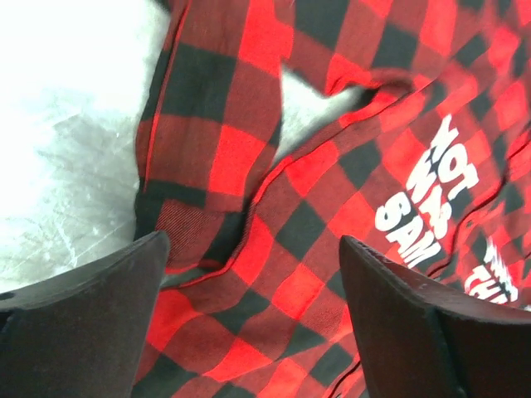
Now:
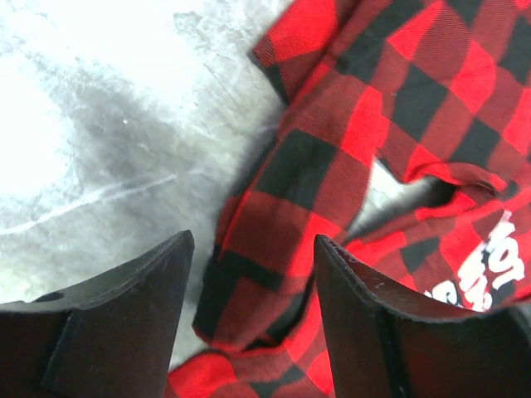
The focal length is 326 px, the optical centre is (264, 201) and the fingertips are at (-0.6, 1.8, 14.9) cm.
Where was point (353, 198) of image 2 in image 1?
[267, 109]
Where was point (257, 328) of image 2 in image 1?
[196, 249]
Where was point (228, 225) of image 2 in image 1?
[146, 155]
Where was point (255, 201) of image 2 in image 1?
[166, 124]
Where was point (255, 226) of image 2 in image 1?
[171, 149]
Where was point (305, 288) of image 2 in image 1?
[242, 208]
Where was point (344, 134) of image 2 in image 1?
[241, 43]
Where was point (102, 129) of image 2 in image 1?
out of view
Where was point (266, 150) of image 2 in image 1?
[157, 68]
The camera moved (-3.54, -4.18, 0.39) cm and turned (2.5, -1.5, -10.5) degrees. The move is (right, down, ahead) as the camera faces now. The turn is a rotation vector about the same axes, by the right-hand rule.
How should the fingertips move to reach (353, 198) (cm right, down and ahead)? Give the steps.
Match in image 1: (267, 109)
Lens distortion: small
With the camera's turn undone = (267, 109) rotated by (-2.5, 1.5, 10.5) degrees = (291, 127)
Parallax in y = 127 - 198 = -71 px
Pixels from centre = 127 - 201 = -74 px
Depth = (focal length × move down - pixels from centre × move ahead) / parallax = (326 × (-4.18) - (-74) × 0.39) / (-71) = (-1362.68 - (-28.86)) / (-71) = -1333.82 / (-71) = 18.8 cm
Right of the camera = (x - centre x) × depth / focal length = (353 - 264) × 18.8 / 326 = 5.1 cm
Down from the camera = (y - centre y) × depth / focal length = (198 - 201) × 18.8 / 326 = -0.2 cm
Offset = (right, down, depth) - fingertips = (5.1, -0.2, 18.8) - (-0.6, 1.8, 14.9) = (5.7, -2.0, 3.9) cm
Would closing now pinch that exact spot? no
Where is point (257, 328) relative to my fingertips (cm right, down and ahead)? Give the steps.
Match in image 1: (196, 249)
Lens distortion: small
With the camera's turn undone = (196, 249) rotated by (-2.5, 1.5, 10.5) degrees = (196, 251)
Parallax in y = 251 - 328 = -77 px
Pixels from centre = 251 - 201 = 50 px
Depth = (focal length × move down - pixels from centre × move ahead) / parallax = (326 × (-4.18) - 50 × 0.39) / (-77) = (-1362.68 - 19.5) / (-77) = -1382.18 / (-77) = 18.0 cm
Right of the camera = (x - centre x) × depth / focal length = (257 - 264) × 18.0 / 326 = -0.4 cm
Down from the camera = (y - centre y) × depth / focal length = (328 - 201) × 18.0 / 326 = 7.0 cm
Offset = (right, down, depth) - fingertips = (-0.4, 7.0, 18.0) - (-0.6, 1.8, 14.9) = (0.2, 5.2, 3.1) cm
Would closing now pinch that exact spot? no
